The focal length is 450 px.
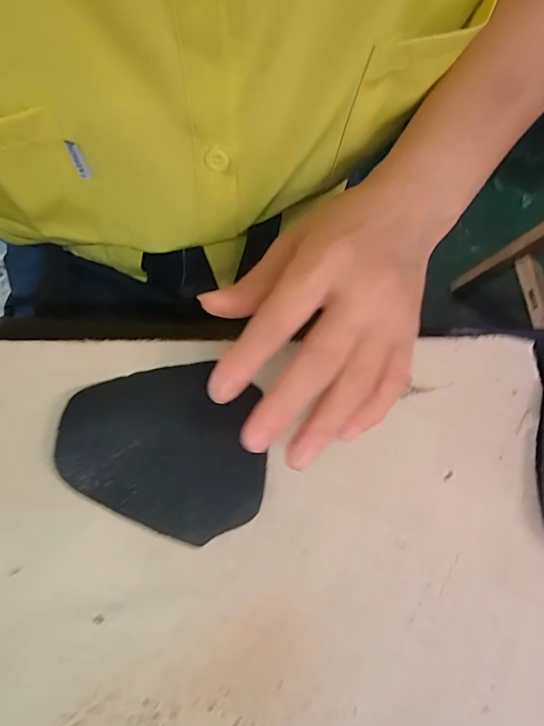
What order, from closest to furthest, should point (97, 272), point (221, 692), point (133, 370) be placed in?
point (221, 692) → point (133, 370) → point (97, 272)

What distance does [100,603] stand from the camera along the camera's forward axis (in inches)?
7.42

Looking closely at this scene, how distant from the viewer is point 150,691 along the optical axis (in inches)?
7.12

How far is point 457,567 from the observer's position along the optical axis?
0.213 metres

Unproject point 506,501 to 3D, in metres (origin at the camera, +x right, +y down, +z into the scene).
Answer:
(0.109, 0.066, 0.226)

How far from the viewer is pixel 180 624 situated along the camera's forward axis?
192 mm

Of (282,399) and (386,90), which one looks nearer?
(282,399)

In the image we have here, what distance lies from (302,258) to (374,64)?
0.326ft

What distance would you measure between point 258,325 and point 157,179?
10.7cm

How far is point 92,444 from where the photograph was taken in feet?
0.693

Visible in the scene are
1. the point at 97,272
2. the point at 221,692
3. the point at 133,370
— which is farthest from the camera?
the point at 97,272

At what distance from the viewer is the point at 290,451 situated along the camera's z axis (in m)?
0.200

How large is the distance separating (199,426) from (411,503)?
0.109 m

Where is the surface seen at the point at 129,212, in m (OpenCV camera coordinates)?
(-0.083, -0.086, 0.252)

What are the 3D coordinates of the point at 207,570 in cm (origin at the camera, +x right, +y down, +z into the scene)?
(-3.1, 9.5, 20.1)

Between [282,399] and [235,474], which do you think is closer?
[282,399]

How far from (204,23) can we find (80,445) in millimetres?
192

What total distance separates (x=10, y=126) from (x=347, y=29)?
0.159 meters

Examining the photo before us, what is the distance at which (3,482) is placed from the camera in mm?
202

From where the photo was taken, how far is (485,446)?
0.773 ft

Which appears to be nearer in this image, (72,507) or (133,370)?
(72,507)

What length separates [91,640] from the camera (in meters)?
0.183

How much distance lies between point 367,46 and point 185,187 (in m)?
0.106
